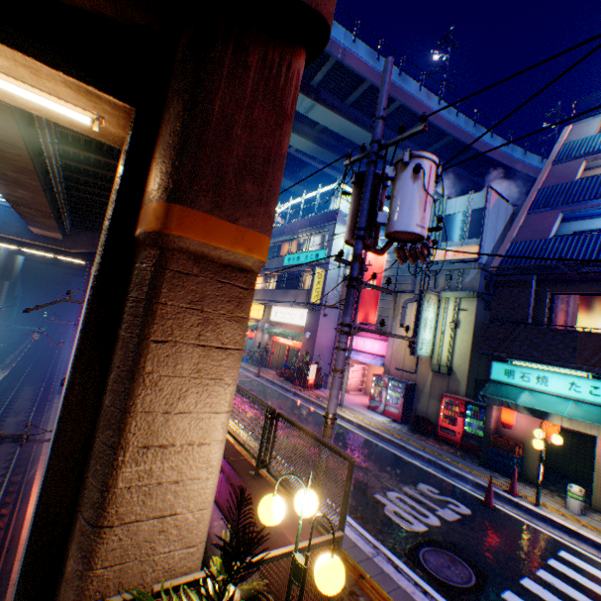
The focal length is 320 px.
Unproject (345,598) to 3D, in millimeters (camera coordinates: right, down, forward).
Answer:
(693, 4620, 4998)

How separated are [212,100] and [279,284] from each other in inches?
996

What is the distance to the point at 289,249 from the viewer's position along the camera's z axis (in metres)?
27.7

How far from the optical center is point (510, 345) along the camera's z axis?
36.8ft

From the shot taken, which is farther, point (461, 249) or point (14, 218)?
point (14, 218)

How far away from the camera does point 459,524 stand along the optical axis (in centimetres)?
814

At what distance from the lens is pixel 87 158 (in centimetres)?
1390

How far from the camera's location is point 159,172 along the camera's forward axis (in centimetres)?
364

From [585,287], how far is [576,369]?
10.3ft

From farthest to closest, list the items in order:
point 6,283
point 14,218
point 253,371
point 6,283
point 14,218
point 253,371

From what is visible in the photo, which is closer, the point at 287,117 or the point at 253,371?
the point at 287,117

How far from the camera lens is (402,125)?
20.6ft

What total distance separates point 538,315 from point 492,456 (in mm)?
5596

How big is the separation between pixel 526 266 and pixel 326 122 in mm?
24969

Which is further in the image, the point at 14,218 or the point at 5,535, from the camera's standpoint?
the point at 14,218

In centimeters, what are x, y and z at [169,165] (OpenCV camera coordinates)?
(-147, -152, 355)

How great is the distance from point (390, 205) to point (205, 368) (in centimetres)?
471

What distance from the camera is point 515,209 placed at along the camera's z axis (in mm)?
17084

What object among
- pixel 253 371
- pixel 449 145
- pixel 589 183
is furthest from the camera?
pixel 449 145

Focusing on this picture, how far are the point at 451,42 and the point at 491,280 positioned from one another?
103ft

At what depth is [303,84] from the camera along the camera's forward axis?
86.6 feet

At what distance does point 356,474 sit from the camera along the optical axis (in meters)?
9.95

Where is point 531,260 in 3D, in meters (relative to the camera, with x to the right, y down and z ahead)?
(8.42, -1.46, 11.47)
